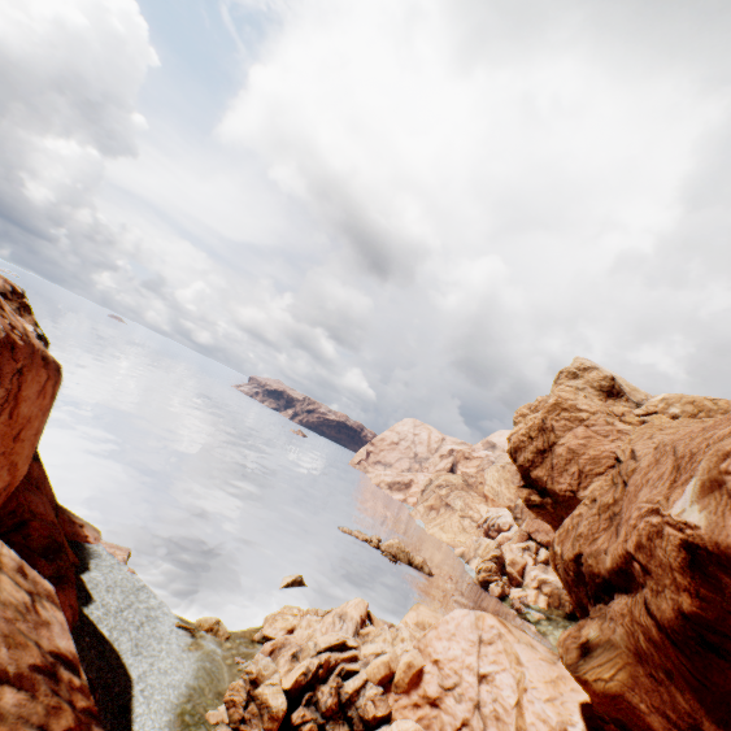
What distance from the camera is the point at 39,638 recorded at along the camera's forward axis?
439 centimetres

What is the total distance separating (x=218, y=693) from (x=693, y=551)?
24.6 m

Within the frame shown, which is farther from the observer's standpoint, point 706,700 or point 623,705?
point 623,705

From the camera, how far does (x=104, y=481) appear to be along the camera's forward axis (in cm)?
4493

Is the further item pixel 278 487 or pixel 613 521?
pixel 278 487

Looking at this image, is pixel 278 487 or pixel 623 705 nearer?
pixel 623 705

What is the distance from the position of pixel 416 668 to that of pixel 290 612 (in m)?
12.4

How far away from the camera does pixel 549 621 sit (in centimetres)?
6877

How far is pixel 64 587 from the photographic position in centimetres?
2156

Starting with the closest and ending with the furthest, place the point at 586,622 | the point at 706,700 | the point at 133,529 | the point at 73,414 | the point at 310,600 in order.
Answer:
the point at 706,700 → the point at 586,622 → the point at 133,529 → the point at 310,600 → the point at 73,414

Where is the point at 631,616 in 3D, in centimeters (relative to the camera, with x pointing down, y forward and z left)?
(940, 1510, -995)

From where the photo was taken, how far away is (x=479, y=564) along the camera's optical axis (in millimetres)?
77720

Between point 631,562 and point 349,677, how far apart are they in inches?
730

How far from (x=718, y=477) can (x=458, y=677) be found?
61.6 ft

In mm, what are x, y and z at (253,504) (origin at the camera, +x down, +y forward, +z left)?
(20465, 60550, 16206)

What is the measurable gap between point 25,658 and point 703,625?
55.4 ft

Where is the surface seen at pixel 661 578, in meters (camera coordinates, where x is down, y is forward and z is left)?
(7.23, 13.67, -10.01)

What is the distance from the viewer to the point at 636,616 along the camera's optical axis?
1484 cm

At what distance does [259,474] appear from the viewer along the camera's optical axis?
78539 mm

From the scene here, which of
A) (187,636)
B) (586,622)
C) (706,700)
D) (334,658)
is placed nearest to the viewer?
(706,700)

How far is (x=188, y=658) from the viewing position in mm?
24596

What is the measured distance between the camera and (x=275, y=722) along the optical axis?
836 inches

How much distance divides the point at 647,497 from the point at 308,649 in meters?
22.1
